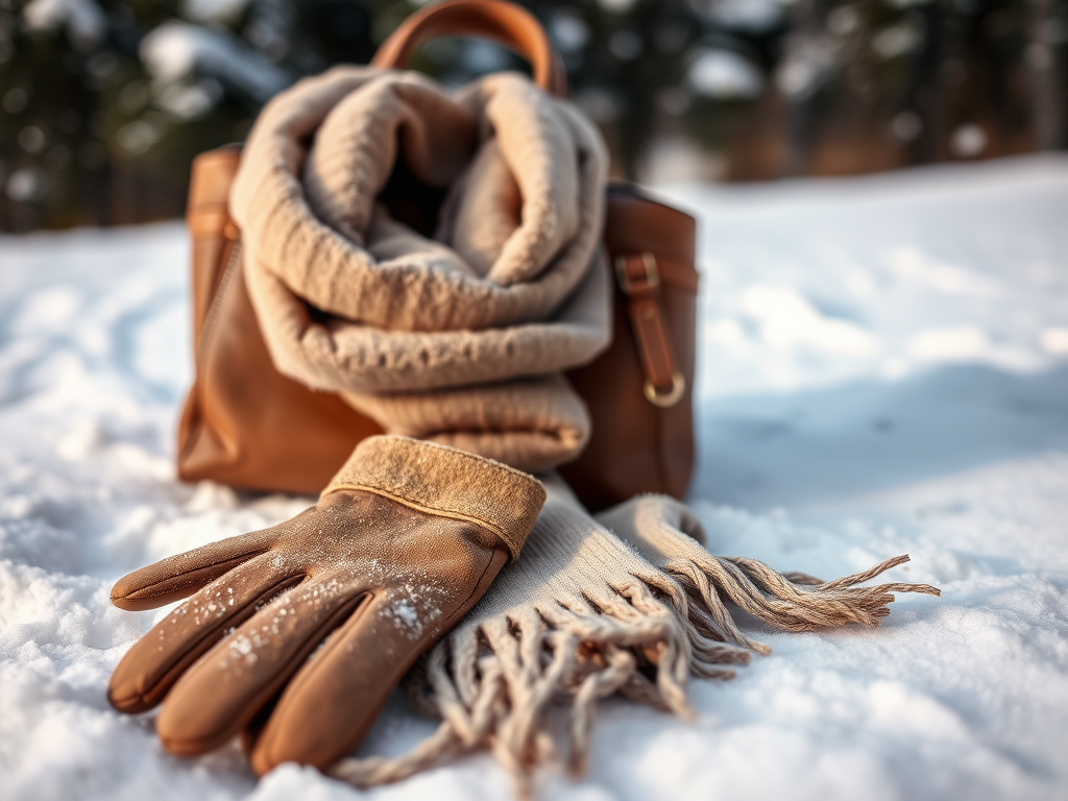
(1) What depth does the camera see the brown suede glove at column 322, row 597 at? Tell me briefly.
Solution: About 40.2 cm from the camera.
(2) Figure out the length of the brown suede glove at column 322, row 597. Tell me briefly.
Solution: Probably 22.0 cm.
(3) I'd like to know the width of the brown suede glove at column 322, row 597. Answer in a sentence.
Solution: It's about 9.7 cm across.
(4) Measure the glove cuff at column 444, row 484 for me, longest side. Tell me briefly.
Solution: 10.9 cm or so.
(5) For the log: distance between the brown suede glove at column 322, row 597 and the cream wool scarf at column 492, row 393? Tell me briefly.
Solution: Looks like 20.6 cm.
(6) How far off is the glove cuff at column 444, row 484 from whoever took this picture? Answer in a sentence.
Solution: Its depth is about 48.0 cm.
